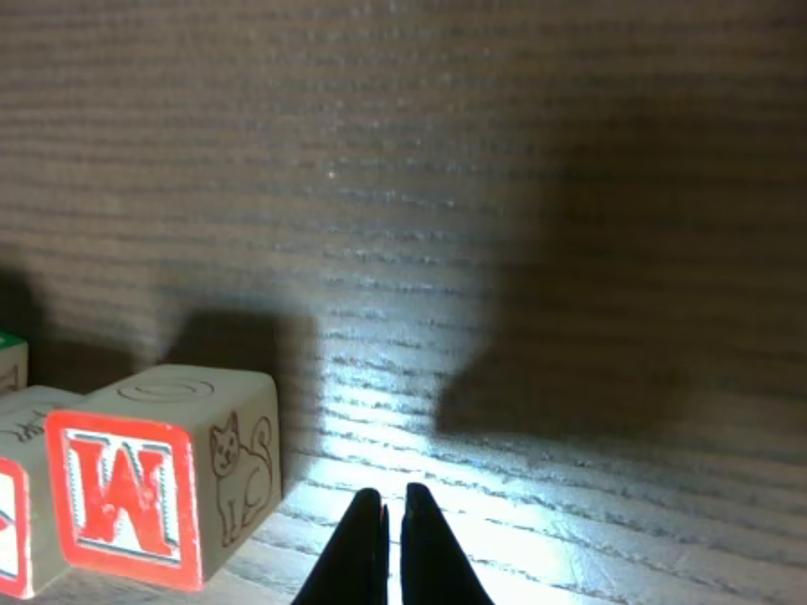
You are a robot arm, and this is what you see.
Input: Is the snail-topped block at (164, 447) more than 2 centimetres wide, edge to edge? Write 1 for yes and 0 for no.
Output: 1
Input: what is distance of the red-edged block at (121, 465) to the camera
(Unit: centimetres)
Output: 10 centimetres.
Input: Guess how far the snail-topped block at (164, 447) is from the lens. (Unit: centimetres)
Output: 9 centimetres.
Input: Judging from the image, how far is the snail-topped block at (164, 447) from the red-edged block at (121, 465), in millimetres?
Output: 10 millimetres.
